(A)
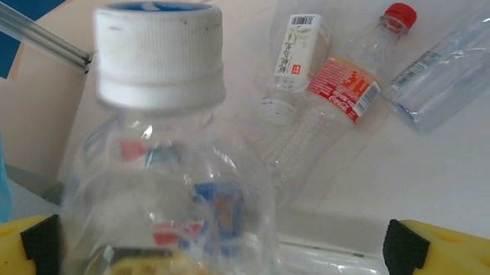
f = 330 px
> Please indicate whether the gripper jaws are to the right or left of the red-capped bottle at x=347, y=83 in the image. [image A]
left
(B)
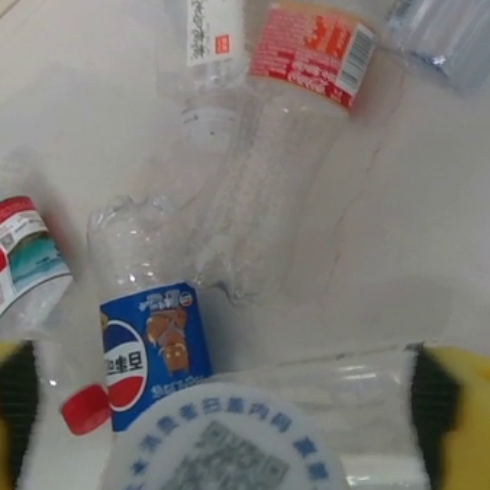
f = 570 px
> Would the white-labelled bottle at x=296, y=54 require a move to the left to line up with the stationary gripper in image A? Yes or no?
yes
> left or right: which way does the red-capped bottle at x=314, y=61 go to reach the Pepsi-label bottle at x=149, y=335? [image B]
left
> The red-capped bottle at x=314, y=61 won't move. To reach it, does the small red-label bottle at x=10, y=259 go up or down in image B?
up
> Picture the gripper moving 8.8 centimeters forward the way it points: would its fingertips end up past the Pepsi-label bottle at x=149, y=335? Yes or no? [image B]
no
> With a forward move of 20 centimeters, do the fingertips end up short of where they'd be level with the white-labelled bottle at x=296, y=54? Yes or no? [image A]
yes
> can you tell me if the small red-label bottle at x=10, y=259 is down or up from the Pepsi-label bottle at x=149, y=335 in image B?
up
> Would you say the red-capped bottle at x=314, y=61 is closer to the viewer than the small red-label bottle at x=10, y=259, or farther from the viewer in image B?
closer
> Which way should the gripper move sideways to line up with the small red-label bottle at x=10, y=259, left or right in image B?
left
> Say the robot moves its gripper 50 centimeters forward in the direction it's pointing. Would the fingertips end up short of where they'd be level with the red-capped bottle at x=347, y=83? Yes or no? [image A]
no
